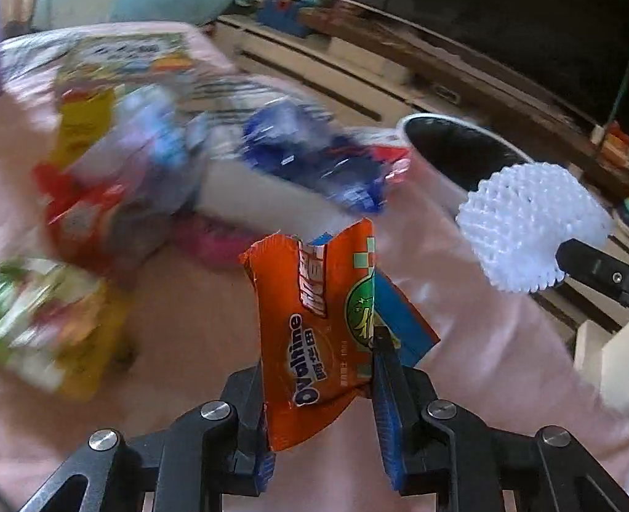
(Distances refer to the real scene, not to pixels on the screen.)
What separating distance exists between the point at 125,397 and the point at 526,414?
194 millimetres

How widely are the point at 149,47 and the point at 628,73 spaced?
1350mm

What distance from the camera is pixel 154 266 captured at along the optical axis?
199mm

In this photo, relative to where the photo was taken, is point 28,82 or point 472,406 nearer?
point 472,406

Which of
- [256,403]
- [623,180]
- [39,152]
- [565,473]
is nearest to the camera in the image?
[565,473]

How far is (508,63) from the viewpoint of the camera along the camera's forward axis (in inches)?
43.17

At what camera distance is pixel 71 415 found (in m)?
0.13

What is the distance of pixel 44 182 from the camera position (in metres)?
0.15

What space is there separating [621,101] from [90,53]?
145.0 cm

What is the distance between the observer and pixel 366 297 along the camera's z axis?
0.10m

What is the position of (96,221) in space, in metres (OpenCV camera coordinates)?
(-0.096, -0.015, 0.152)

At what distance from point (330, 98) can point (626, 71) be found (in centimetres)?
107.5

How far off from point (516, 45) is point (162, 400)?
1.40m

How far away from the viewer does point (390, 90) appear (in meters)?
1.19

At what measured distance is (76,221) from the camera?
0.15 metres

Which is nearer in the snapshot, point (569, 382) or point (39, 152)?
point (569, 382)

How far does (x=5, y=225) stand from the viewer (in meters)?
0.21

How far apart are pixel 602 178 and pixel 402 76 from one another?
732 millimetres

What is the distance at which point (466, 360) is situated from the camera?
0.20 metres

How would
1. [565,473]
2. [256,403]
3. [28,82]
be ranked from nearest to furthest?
[565,473], [256,403], [28,82]

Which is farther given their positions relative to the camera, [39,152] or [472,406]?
[39,152]

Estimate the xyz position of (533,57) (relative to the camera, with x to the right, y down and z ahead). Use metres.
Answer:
(0.739, -0.669, 1.035)

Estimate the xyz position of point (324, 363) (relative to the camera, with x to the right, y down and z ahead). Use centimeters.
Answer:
(0.2, 2.6, 9.2)
